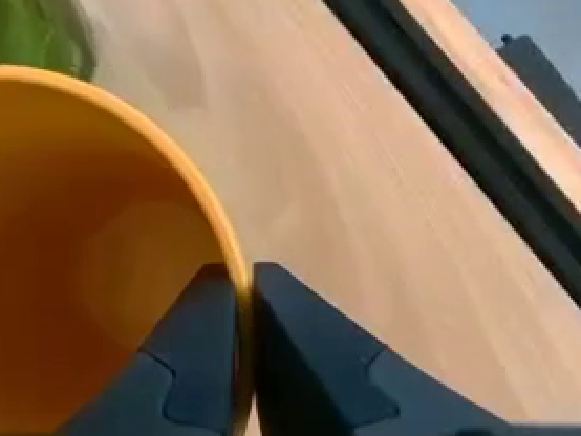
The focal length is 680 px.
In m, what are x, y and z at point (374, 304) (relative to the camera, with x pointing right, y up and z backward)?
(0.027, -0.029, -0.235)

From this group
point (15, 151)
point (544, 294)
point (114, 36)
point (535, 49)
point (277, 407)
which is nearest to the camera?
point (277, 407)

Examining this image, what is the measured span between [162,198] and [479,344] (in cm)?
12.6

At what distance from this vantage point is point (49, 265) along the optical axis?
0.150 metres

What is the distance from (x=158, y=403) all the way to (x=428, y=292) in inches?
7.16

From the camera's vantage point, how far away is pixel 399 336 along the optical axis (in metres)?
0.233

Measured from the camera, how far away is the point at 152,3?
265mm

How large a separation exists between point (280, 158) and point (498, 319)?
89mm

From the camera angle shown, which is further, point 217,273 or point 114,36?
point 114,36

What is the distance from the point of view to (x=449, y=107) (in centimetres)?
26.4

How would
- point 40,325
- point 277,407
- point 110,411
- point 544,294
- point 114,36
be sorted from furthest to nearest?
point 114,36 > point 544,294 > point 40,325 > point 277,407 > point 110,411

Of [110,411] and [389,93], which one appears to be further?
[389,93]

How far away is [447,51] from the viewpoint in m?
0.270

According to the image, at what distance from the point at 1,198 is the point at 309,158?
5.34 inches

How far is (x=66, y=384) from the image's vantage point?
14.5 centimetres

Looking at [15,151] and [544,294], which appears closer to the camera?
[15,151]

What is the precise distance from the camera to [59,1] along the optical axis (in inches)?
8.60

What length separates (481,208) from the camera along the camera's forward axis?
9.46 inches

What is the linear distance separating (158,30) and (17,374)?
0.536 feet

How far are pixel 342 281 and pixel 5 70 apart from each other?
163mm

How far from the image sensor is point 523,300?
234 mm

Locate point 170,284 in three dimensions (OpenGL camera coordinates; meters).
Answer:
(-0.028, -0.015, -0.156)

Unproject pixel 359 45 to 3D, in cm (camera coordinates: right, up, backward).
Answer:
(2.5, 6.4, -25.5)
